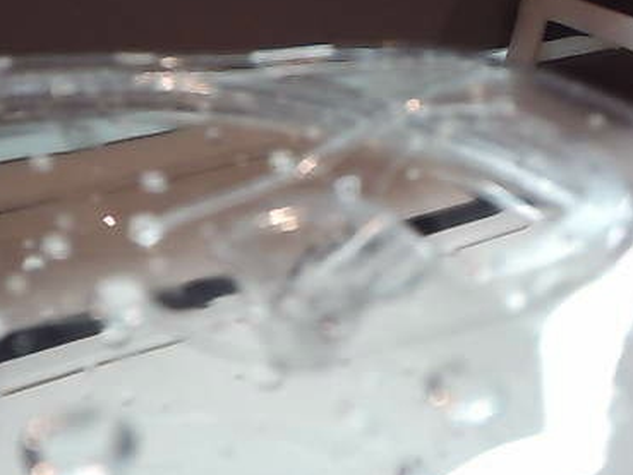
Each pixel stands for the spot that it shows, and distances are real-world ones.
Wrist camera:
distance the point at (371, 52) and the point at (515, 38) My estimate is 10.6 cm.
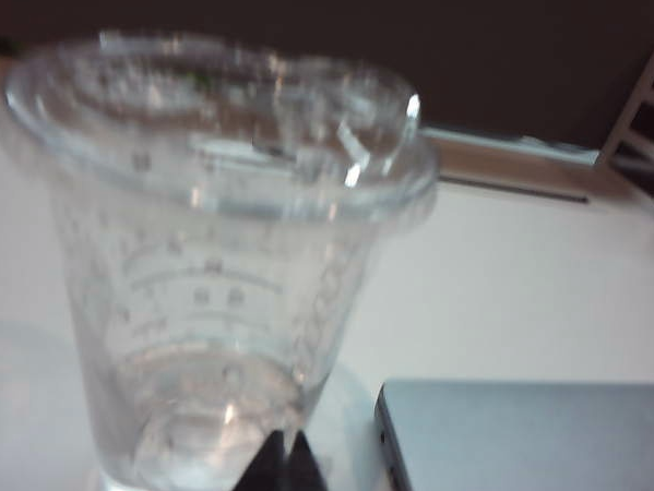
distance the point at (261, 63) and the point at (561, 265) My estimate is 37.1 cm.
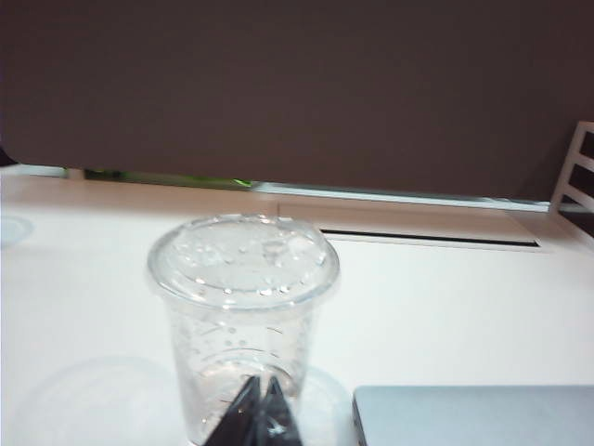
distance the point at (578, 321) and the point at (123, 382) My estimate is 45.4 cm.
